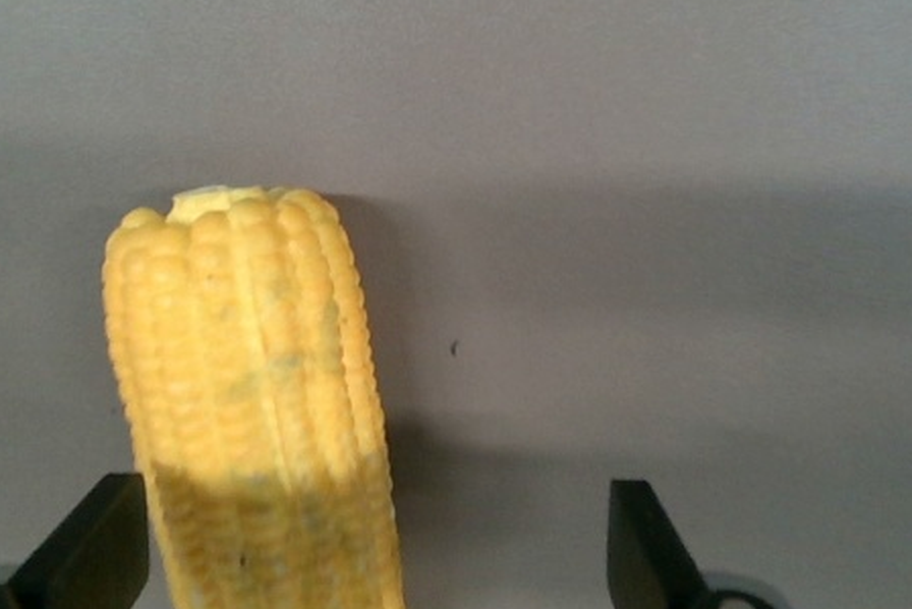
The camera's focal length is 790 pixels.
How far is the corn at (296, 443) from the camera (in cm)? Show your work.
Physical size ≈ 4.8 cm
Edge pixels: (142, 470), (383, 428)
Apparent size = √((383 − 142)² + (470 − 428)²) = 245 px
Distance from the camera = focal length × physical size / apparent size = 790 × 4.8 / 245 = 15.5 cm
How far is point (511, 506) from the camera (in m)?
0.193
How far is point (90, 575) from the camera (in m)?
0.125
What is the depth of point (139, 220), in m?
0.154
